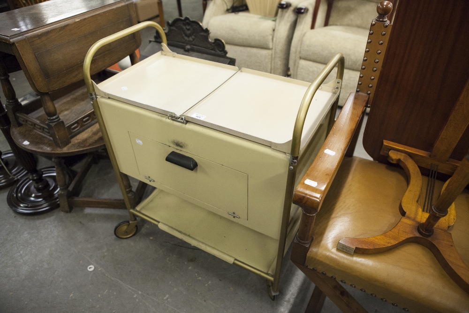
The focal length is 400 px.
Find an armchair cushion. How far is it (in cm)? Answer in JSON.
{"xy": [335, 44], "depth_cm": 206.1}
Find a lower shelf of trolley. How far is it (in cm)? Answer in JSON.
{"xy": [215, 231], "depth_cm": 136.4}
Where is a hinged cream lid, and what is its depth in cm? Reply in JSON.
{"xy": [222, 98], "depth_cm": 113.8}
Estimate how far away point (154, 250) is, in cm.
146.4
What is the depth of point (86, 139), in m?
1.476
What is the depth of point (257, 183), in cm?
103.6
